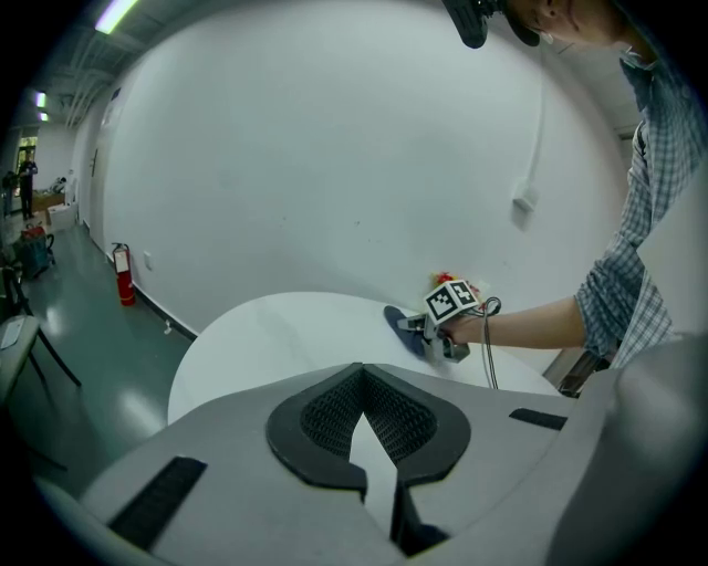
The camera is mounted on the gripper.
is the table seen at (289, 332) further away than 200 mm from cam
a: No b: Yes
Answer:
b: Yes
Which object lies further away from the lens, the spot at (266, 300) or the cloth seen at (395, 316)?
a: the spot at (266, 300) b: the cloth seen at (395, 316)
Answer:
b: the cloth seen at (395, 316)
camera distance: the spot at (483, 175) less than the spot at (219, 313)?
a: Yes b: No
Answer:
a: Yes
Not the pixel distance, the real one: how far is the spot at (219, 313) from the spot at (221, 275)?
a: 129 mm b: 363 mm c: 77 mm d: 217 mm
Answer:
d: 217 mm
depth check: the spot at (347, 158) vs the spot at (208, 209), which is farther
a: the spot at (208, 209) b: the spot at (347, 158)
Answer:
a: the spot at (208, 209)
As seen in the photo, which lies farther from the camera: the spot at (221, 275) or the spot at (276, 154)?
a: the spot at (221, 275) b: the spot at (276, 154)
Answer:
a: the spot at (221, 275)
